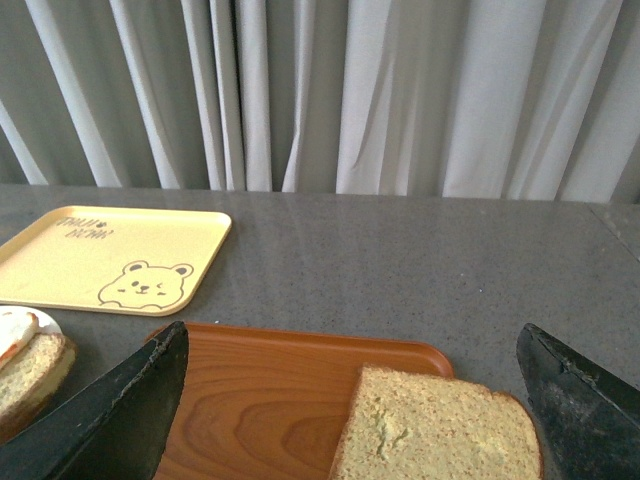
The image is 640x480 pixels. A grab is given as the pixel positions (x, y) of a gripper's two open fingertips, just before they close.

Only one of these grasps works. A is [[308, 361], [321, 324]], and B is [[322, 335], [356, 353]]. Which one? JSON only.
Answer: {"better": "A", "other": "slips"}

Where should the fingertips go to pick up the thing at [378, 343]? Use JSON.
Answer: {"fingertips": [[311, 359], [323, 327]]}

